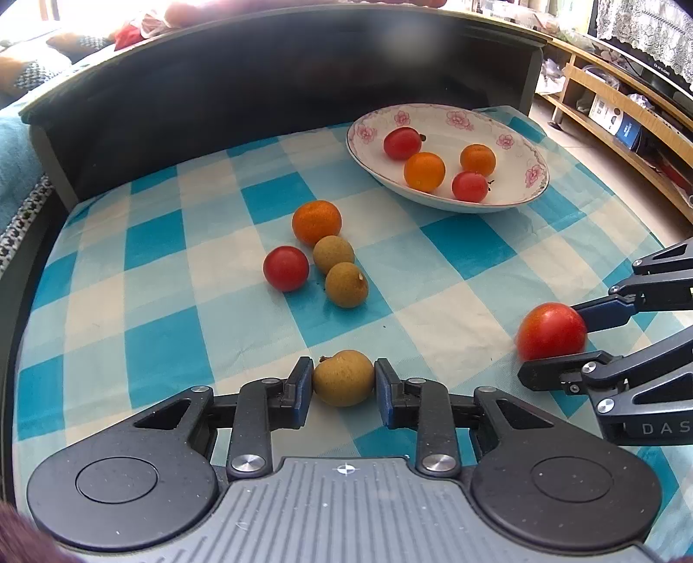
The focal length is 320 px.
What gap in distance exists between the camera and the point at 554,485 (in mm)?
45

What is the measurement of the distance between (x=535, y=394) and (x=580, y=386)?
0.146 feet

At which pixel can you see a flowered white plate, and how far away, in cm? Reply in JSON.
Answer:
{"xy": [432, 204], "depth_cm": 21.1}

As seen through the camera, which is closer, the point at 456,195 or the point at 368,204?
the point at 456,195

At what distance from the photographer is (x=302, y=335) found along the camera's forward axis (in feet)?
0.58

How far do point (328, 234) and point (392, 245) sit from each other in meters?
0.04

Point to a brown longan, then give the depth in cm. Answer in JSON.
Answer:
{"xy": [344, 378], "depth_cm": 13.6}

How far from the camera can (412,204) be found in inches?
9.65

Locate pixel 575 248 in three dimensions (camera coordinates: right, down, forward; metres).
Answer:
(0.188, -0.036, 0.213)

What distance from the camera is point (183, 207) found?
0.25m

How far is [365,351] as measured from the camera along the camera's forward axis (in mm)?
173

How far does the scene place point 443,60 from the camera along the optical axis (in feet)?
0.94

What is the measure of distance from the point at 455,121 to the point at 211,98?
247 mm

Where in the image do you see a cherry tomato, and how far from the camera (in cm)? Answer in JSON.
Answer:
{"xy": [286, 267], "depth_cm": 18.1}

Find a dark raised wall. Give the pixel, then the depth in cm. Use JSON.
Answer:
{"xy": [260, 95], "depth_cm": 26.4}

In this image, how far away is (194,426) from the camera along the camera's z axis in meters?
0.07

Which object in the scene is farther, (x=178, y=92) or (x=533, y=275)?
(x=178, y=92)

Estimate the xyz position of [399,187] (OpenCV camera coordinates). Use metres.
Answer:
(0.036, -0.070, 0.206)

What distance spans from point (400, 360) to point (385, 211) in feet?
0.40

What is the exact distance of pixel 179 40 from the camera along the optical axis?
18.1 centimetres
